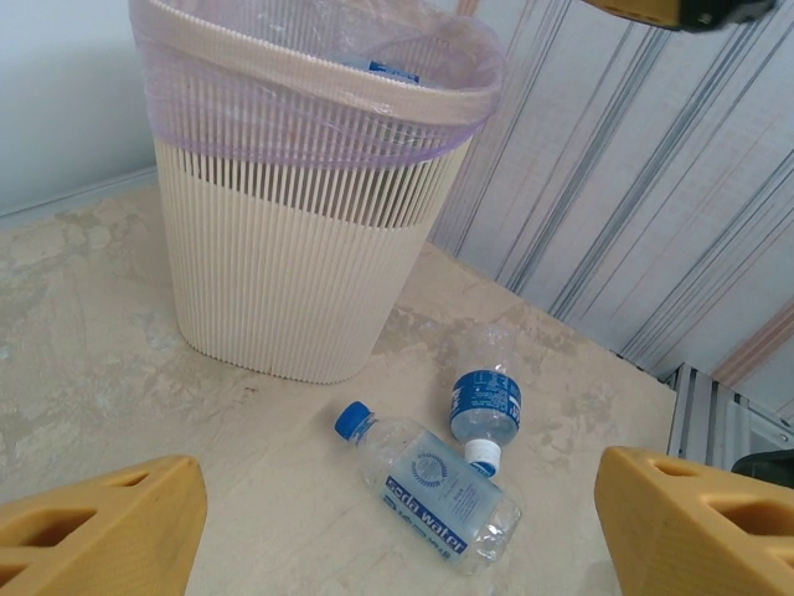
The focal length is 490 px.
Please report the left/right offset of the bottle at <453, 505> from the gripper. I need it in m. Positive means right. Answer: 0.044
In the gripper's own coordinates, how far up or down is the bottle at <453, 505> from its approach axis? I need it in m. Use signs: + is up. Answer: -0.228
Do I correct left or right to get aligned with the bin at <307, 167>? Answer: left
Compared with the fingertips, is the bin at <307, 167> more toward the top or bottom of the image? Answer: top
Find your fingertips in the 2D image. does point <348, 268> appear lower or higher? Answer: higher
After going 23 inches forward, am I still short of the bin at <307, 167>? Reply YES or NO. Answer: NO
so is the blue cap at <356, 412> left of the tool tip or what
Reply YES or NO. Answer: YES
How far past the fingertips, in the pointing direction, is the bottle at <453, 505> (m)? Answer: 0.185
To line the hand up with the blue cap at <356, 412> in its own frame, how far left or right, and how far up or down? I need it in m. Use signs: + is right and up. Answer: [-0.033, -0.199]
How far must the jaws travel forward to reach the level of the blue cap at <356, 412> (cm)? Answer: 25.7
